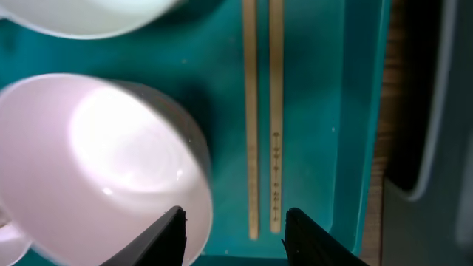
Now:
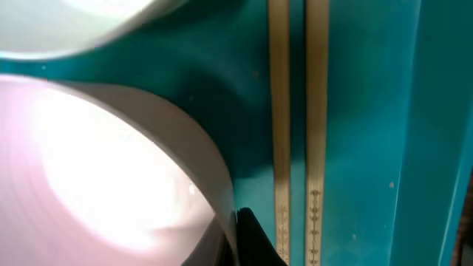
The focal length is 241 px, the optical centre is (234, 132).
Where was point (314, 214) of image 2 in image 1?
[276, 152]
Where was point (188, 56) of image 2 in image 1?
[185, 27]
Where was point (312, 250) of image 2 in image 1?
[275, 183]
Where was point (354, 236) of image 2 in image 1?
[307, 172]
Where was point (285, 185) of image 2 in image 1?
[255, 129]
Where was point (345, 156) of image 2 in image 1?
[299, 107]
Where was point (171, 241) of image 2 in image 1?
[166, 177]
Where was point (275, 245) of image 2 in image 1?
[247, 181]
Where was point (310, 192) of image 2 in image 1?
[273, 134]
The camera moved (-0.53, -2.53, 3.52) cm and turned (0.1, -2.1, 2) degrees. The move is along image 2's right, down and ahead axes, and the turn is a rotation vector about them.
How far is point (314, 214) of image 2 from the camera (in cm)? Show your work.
Same point in image 1: (276, 152)
Lens distortion: small
With the camera's turn undone = (276, 152) rotated by (-0.1, 2.1, -2) degrees = (286, 151)
Parallax in y = 151 − 214 = -63 px
Pixels from centre = 151 − 132 = 19 px
Depth = (focal length × move down − pixels from centre × move ahead) / parallax = (241 × (-2.53) − 19 × 3.52) / (-63) = (-609.73 − 66.88) / (-63) = -676.61 / (-63) = 10.7 cm
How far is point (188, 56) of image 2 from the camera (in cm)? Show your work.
Same point in image 1: (185, 27)
Lens distortion: small
With the camera's turn undone = (185, 27) rotated by (-0.1, 2.1, -2) degrees = (191, 30)
Parallax in y = 30 − 56 = -26 px
Pixels from centre = 30 − 132 = -102 px
Depth = (focal length × move down − pixels from centre × move ahead) / parallax = (241 × (-2.53) − (-102) × 3.52) / (-26) = (-609.73 − (-359.04)) / (-26) = -250.69 / (-26) = 9.6 cm
